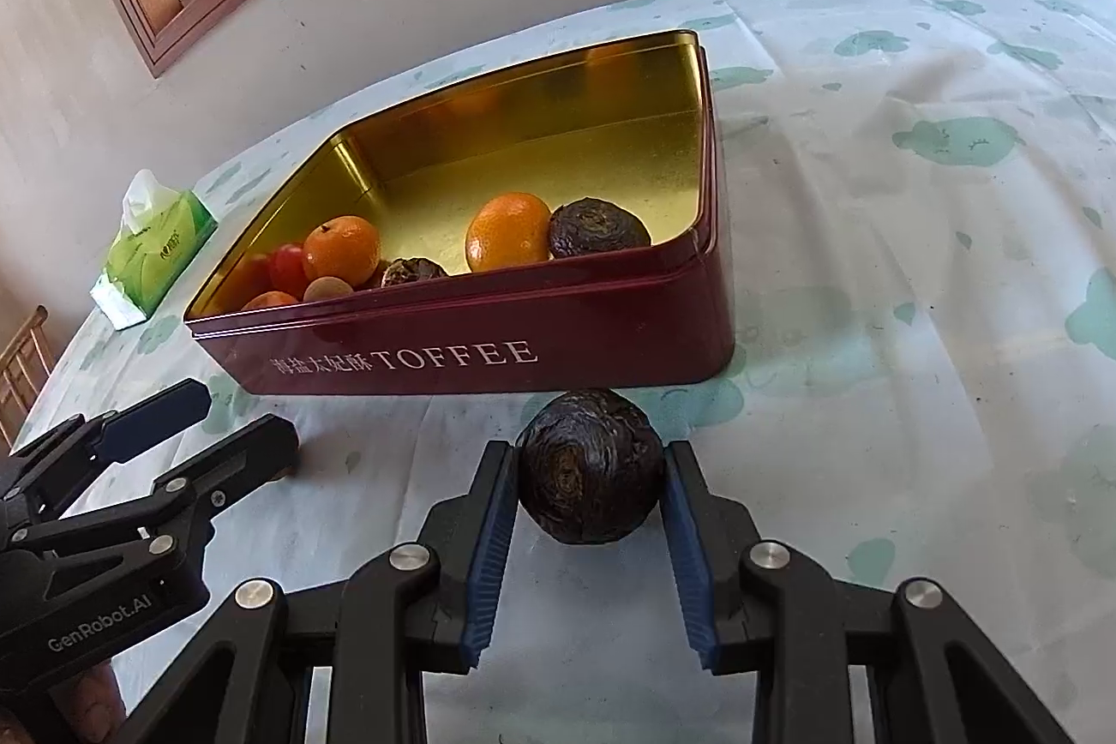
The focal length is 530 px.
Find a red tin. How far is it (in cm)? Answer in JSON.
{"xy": [616, 117], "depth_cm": 28.0}
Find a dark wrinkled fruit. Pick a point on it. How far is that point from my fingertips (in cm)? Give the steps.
Where the fingertips would meet: at (592, 468), depth ~ 12.9 cm
Dark wrinkled fruit: at (592, 450), depth ~ 10.8 cm
Forward = object depth - fingertip depth = 10.8 - 12.9 = -2.1 cm
Right of the fingertips ~ 0.0 cm
Down from the fingertips ~ -1.0 cm
Distance = sqrt(forward**2 + right**2 + down**2) = sqrt((-2.1)**2 + 0.0**2 + (-1.0)**2) = 2.3 cm
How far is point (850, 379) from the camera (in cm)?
13.8
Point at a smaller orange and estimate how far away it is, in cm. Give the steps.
Pixel: (507, 233)
Edge pixels: (467, 237), (549, 223)
Apparent size = sqrt((549 - 467)**2 + (237 - 223)**2) = 83 px
Actual size ~ 3.2 cm
Distance = focal length * actual size / apparent size = 530 * 3.2 / 83 = 20.4 cm
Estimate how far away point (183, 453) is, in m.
0.212
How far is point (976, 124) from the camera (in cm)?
19.6
